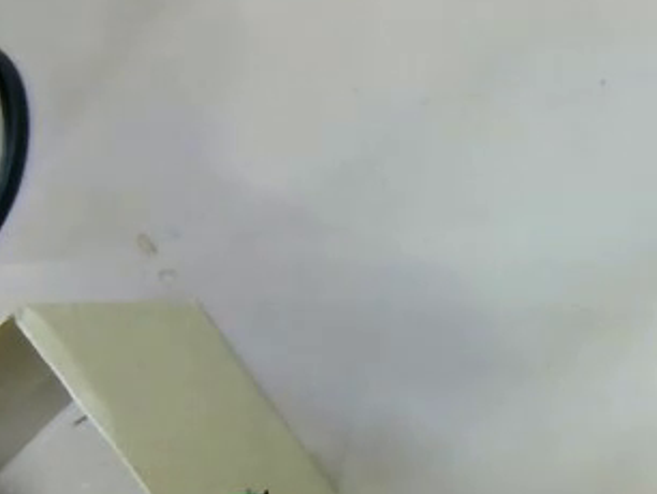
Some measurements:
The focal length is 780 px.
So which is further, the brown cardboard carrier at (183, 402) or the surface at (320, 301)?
That's the surface at (320, 301).
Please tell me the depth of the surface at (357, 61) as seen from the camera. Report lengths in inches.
It's roughly 10.2 in from the lens.
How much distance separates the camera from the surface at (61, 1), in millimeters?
About 303 mm from the camera.
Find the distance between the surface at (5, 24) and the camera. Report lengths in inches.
I'd say 12.3 in.
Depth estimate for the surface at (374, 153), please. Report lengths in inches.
Depth: 9.9 in.
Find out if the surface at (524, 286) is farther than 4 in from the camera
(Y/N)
Y.
